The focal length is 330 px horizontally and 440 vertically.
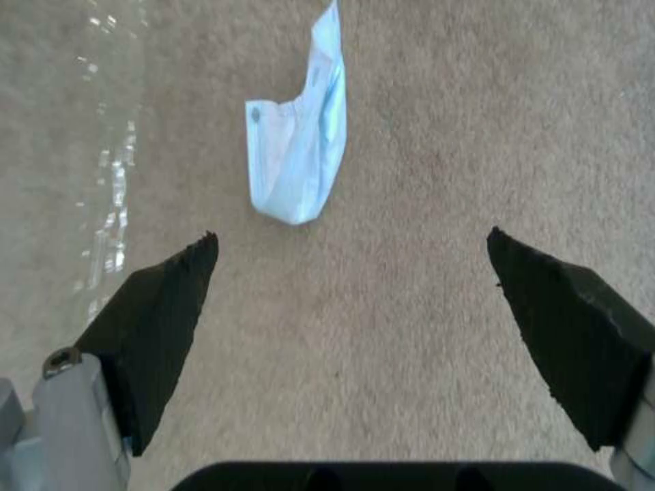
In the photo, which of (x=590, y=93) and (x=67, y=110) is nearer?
(x=67, y=110)

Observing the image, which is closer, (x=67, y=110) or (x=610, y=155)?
(x=67, y=110)

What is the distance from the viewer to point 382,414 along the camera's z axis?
264 mm

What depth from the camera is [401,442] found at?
0.266 metres

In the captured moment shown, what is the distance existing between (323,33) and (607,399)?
0.214 metres

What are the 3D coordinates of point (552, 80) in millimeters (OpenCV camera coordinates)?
(201, -114, 300)

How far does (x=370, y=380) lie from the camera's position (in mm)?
262

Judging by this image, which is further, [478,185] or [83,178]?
[478,185]

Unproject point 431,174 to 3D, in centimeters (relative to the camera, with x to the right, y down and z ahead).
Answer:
(8.5, -4.6, 27.8)

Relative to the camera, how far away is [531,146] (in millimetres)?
296

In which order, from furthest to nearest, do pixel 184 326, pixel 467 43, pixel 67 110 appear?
pixel 467 43 > pixel 67 110 > pixel 184 326

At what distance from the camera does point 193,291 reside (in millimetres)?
103

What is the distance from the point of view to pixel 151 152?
237 mm

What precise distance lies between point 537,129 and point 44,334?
405 millimetres

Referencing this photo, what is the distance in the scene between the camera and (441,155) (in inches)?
11.04

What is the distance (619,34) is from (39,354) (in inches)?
20.31

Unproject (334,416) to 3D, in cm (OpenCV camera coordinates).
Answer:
(0.3, 9.8, 25.6)

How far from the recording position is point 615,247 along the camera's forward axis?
30.7 cm

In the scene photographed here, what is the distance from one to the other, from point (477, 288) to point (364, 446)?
0.136 metres

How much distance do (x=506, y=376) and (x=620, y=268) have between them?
0.138 m

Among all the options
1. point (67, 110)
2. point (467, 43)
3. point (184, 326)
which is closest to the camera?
point (184, 326)

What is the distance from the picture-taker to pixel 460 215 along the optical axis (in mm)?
283

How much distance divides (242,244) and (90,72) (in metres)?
0.139
